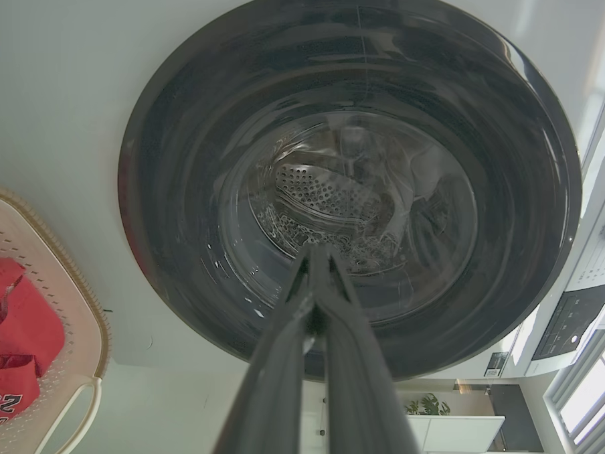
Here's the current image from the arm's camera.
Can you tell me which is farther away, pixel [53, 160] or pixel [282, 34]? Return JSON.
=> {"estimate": "pixel [53, 160]"}
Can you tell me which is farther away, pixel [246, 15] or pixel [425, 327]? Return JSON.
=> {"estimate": "pixel [425, 327]"}
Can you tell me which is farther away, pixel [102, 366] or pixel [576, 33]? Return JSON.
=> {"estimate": "pixel [102, 366]"}
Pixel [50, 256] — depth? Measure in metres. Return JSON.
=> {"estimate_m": 0.372}
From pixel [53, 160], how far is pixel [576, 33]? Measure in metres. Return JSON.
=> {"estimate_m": 0.523}
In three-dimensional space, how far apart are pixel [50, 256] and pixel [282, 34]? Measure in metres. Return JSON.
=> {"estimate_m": 0.350}
